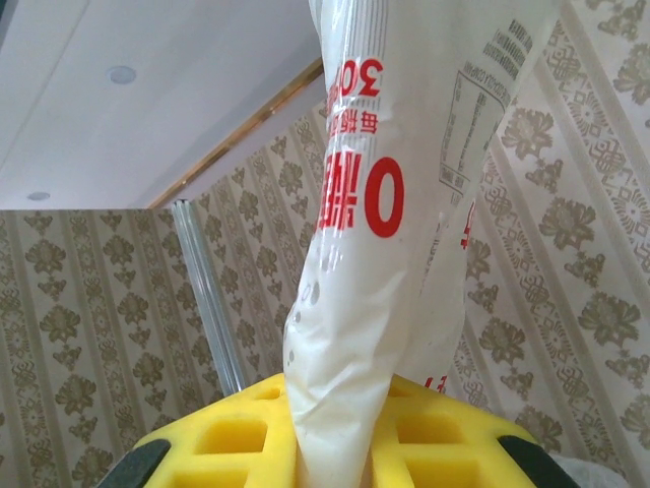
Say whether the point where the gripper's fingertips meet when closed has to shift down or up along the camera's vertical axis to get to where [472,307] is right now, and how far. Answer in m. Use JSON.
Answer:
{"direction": "down", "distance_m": 0.064}

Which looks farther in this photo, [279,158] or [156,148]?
[156,148]

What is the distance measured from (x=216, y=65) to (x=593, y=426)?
225.1 cm

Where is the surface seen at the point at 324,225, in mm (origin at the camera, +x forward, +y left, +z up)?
(72, 1, 3)

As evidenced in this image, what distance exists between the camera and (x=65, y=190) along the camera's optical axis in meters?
2.75

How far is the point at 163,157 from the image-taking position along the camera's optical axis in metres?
2.84

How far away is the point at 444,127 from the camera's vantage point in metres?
0.09

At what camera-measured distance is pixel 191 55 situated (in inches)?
79.02

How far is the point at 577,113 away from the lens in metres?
0.51

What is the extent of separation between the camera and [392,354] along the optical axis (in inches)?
2.64

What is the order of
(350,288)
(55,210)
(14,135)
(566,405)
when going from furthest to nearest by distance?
(14,135), (55,210), (566,405), (350,288)

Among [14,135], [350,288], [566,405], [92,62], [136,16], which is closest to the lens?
[350,288]

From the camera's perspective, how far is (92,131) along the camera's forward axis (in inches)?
89.34

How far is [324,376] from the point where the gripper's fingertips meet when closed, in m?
0.03

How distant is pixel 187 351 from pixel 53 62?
1598 millimetres

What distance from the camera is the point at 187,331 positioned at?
935 mm

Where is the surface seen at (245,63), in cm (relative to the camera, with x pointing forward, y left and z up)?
(224.0, 47.0, 102.2)

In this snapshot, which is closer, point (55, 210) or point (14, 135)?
point (55, 210)

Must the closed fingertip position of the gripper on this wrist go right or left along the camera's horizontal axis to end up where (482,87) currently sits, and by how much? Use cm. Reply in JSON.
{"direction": "right", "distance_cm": 3.5}

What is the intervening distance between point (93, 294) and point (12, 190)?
7.708 feet

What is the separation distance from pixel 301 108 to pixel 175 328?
7.176 feet

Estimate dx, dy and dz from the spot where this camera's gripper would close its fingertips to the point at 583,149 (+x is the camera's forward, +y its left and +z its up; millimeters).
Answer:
(417, -331, 157)

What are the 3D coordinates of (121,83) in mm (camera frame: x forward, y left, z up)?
(2000, 1053, 813)

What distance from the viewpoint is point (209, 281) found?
990 mm

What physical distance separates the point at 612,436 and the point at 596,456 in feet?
0.13

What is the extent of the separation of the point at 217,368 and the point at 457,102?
0.98 meters

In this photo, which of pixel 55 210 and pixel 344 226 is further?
pixel 55 210
